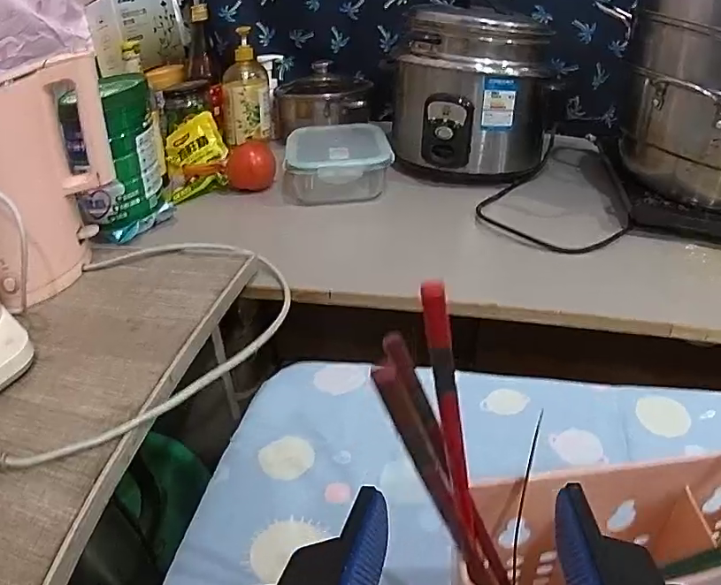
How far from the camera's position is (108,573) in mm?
489

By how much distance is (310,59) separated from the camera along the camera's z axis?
1.068 meters

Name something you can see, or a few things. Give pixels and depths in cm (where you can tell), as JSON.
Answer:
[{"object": "rice cooker", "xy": [468, 93], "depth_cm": 71.5}, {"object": "clear box", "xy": [335, 163]}, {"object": "steel steamer pot", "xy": [716, 84], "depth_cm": 54.6}, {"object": "pink kettle", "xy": [26, 181], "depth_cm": 48.2}, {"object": "grey counter", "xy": [433, 234], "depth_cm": 66.8}]

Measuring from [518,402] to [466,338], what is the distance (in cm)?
18.7

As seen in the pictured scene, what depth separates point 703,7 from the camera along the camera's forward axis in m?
0.517

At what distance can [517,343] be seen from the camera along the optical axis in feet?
2.078

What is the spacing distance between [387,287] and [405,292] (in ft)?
0.069

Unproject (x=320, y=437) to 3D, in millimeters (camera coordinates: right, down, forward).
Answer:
(-36, 121, 446)

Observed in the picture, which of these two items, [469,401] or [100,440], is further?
[469,401]

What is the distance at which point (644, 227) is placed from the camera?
27.04 inches

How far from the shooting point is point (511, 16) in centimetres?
70.4

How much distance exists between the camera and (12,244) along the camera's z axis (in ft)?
1.610

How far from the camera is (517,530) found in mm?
238

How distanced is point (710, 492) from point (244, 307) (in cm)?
61.2

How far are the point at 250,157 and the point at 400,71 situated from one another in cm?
25.2

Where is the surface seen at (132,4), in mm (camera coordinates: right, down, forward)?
(-443, -532, 844)

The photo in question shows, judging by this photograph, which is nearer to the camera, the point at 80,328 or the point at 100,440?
the point at 100,440
